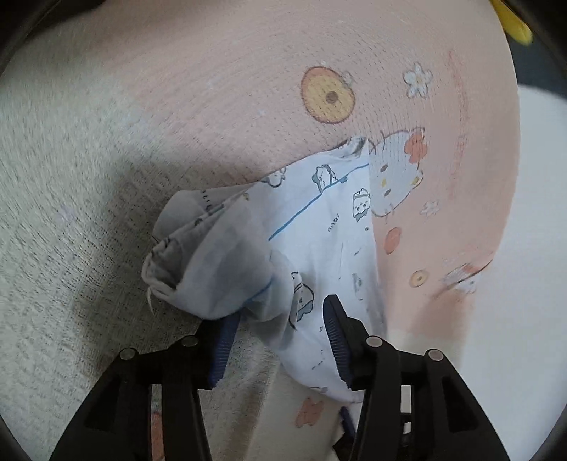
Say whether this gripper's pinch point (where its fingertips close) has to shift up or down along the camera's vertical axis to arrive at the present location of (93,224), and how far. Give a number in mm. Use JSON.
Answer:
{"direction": "up", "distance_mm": 42}

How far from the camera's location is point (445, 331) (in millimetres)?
466

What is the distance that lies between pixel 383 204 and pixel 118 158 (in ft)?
1.267

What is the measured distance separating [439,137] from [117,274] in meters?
0.455

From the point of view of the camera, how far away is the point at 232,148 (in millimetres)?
130

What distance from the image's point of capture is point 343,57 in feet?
0.585

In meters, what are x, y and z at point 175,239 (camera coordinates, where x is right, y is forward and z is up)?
(-0.045, 0.085, 0.001)

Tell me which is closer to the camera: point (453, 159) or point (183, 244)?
point (183, 244)

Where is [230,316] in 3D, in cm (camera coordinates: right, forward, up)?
(-2.4, 9.8, -3.6)

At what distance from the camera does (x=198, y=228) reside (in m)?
0.090

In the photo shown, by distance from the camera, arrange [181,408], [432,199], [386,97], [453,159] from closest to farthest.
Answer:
[181,408] < [386,97] < [453,159] < [432,199]

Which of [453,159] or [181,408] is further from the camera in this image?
[453,159]

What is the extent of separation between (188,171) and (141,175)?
27 mm

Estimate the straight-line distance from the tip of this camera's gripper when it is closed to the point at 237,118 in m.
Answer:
0.124

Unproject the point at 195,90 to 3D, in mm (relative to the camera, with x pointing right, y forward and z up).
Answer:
(-54, 106, 95)

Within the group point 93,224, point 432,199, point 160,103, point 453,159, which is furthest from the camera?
point 432,199

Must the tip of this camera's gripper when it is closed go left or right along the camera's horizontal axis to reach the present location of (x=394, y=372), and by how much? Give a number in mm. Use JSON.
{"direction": "right", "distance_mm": 42}

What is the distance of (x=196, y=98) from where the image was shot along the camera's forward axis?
10.8cm

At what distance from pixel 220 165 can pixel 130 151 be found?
2.20 inches

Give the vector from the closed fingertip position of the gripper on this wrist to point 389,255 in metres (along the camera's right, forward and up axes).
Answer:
(0.243, 0.309, 0.000)

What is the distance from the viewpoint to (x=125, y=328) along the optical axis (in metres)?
0.073

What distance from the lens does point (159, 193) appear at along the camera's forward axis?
93mm

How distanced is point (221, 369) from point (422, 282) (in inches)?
25.20

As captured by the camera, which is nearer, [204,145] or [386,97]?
[204,145]

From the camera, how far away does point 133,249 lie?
0.082 metres

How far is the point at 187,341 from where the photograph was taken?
0.257 feet

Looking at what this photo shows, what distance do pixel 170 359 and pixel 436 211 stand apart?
54.6 cm
